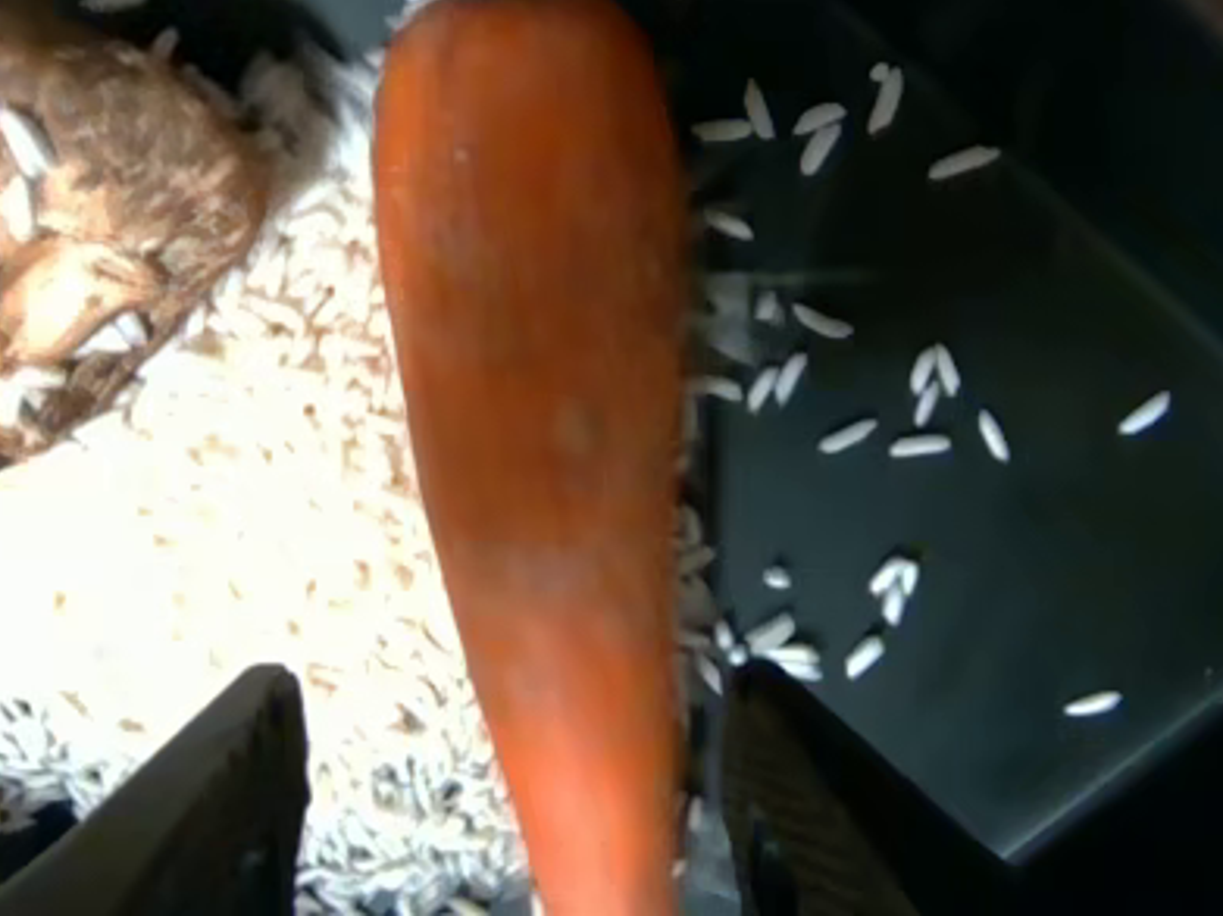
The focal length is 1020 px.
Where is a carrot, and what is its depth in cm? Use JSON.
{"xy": [527, 145], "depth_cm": 8.7}
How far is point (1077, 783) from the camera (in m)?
0.14
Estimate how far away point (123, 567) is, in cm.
13.2
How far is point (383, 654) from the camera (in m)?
0.14
